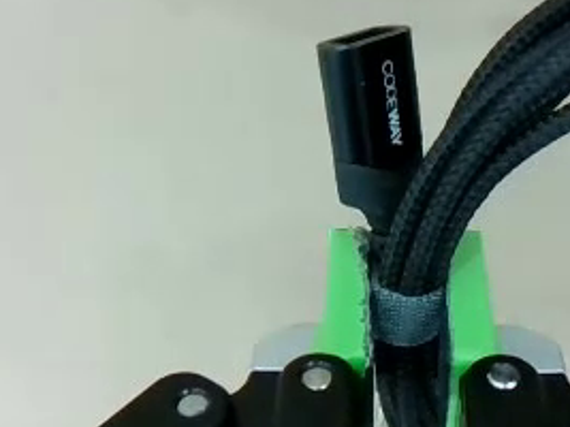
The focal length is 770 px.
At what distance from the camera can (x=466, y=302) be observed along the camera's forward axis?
0.421ft

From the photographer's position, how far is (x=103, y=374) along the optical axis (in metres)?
0.309

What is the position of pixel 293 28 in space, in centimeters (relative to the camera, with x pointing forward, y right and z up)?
(23.0, 0.2, 5.6)

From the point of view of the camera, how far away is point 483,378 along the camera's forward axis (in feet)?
0.359

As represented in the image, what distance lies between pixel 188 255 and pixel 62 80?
0.075 m

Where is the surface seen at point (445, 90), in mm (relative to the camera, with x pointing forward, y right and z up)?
(233, 49, 38)

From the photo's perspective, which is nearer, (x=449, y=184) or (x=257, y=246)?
(x=449, y=184)

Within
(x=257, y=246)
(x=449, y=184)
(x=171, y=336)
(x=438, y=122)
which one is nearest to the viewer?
(x=449, y=184)

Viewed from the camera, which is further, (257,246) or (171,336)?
(171,336)

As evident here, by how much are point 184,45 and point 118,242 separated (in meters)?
0.079

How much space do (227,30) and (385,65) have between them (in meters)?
0.115

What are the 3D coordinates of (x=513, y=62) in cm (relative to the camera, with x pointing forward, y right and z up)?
(12.1, 3.7, 2.5)

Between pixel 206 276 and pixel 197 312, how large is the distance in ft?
0.057

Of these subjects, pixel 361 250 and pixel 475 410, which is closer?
pixel 475 410

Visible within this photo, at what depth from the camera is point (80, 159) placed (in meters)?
0.262

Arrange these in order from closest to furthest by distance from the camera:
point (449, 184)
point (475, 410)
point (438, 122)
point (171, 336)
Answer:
point (475, 410), point (449, 184), point (438, 122), point (171, 336)

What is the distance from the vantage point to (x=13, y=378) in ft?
1.043

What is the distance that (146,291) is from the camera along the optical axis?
0.284 metres

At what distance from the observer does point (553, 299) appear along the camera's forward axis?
26.5cm

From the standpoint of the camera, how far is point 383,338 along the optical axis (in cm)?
13.9

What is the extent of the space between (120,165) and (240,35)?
2.50 inches

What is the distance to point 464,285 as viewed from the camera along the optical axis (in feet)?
0.434

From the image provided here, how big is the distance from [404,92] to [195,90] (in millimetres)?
125
